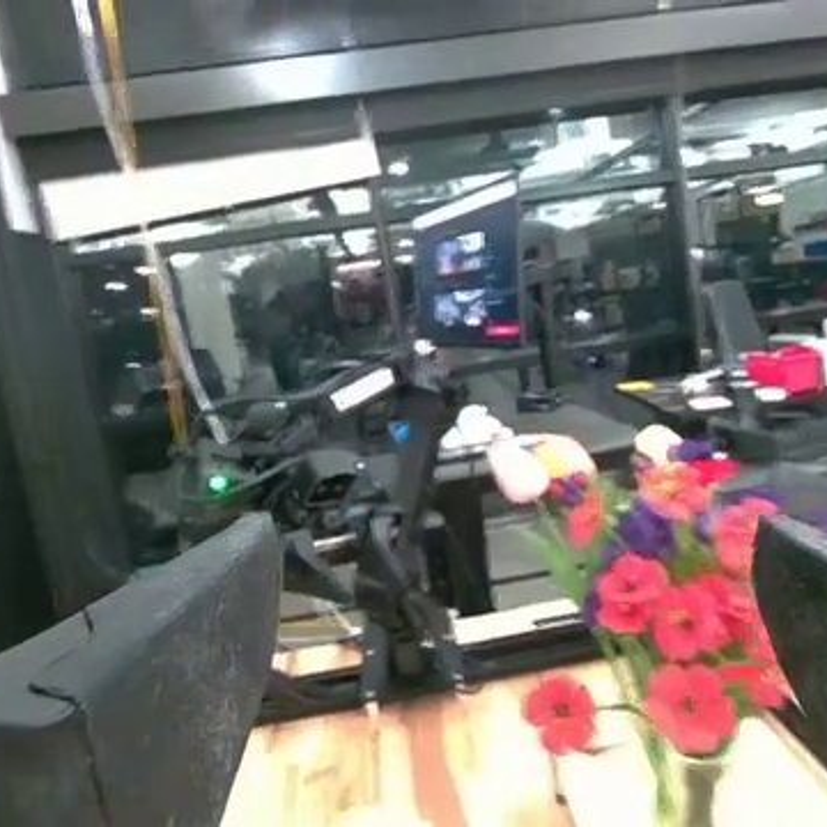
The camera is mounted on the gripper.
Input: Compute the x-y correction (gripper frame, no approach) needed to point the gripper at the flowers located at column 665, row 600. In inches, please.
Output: 3.6 in right, 6.5 in down
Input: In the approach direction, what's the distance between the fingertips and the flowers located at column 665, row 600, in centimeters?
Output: 22.3 cm
